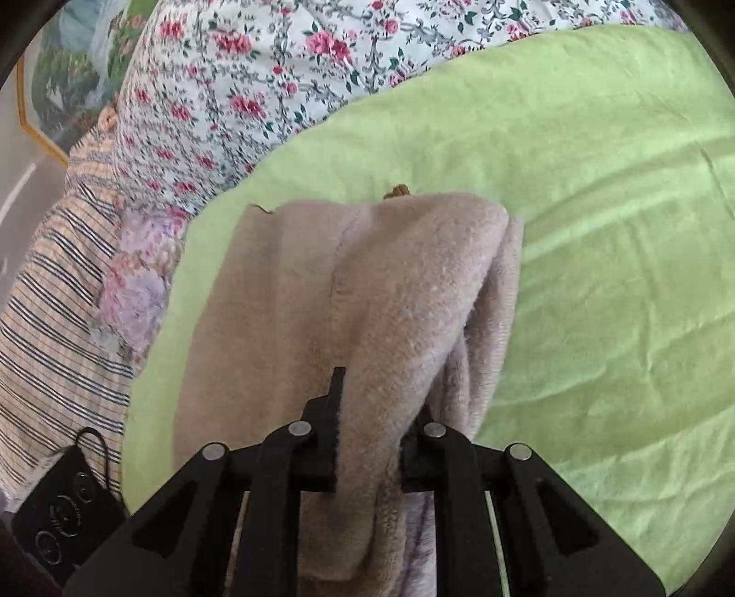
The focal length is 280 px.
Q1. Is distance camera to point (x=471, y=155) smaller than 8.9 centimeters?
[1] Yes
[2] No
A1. 2

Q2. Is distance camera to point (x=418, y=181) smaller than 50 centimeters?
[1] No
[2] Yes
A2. 2

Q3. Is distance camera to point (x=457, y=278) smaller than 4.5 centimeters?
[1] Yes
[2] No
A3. 2

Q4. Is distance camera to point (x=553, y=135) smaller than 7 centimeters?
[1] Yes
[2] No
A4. 2

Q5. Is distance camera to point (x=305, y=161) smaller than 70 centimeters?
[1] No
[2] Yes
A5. 2

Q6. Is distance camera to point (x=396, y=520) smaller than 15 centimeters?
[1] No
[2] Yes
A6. 2

